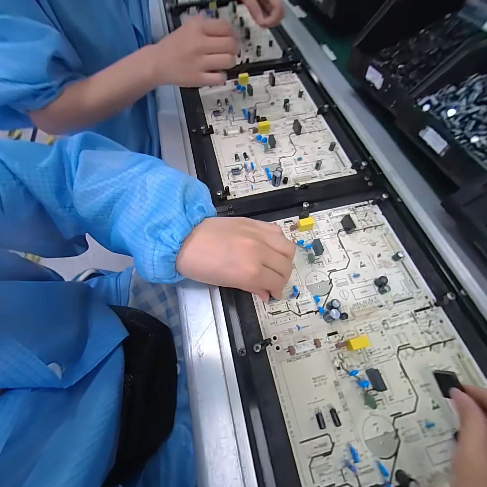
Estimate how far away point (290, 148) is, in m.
0.38
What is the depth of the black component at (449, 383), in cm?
19.2
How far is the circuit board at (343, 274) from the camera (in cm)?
27.2
